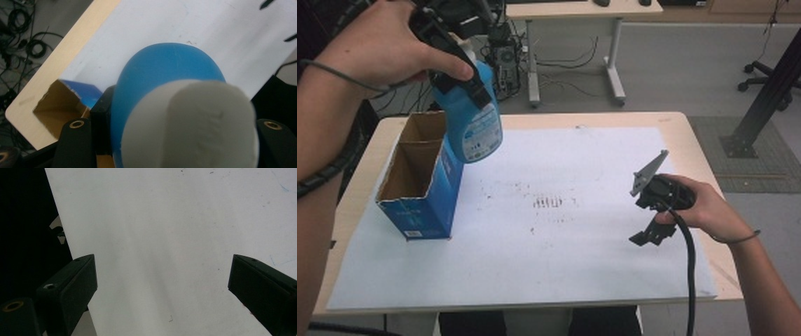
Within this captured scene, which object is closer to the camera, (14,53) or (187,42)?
(187,42)

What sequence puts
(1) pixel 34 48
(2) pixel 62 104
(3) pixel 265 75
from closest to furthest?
(2) pixel 62 104 → (3) pixel 265 75 → (1) pixel 34 48

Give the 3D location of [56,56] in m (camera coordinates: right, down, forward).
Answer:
(-0.321, -0.097, 0.526)

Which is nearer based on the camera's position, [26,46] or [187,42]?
[187,42]

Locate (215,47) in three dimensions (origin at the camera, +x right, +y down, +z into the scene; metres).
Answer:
(0.204, -0.113, 0.463)

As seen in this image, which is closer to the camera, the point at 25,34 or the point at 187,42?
the point at 187,42

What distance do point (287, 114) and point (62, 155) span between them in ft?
2.189

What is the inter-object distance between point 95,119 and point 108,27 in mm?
480

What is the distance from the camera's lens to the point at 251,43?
45.3cm

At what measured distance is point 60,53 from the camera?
52.5 cm

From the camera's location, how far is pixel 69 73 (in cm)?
50.6

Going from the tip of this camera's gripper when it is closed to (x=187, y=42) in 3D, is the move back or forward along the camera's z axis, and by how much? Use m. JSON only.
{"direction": "forward", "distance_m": 0.360}

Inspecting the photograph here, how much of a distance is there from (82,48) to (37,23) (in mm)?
1106

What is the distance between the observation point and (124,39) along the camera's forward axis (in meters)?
0.495

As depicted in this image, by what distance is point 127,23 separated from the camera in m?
0.498

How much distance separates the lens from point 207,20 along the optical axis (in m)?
0.472

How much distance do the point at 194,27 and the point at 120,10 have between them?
247 millimetres

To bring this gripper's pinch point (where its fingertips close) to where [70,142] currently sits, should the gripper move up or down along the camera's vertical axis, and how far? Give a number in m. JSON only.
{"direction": "down", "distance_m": 0.018}

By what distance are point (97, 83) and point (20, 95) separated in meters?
0.286

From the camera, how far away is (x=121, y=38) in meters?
0.496

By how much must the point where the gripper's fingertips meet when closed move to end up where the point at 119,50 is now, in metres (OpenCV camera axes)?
(-0.104, -0.116, 0.380)

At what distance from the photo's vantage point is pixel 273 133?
7.1cm

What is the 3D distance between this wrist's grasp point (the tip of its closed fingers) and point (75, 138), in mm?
64

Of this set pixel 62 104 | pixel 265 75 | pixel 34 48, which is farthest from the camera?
pixel 34 48

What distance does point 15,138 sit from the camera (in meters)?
1.207

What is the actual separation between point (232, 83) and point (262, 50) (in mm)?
131

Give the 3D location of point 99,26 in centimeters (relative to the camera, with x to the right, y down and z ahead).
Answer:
(-17.1, -20.0, 52.3)
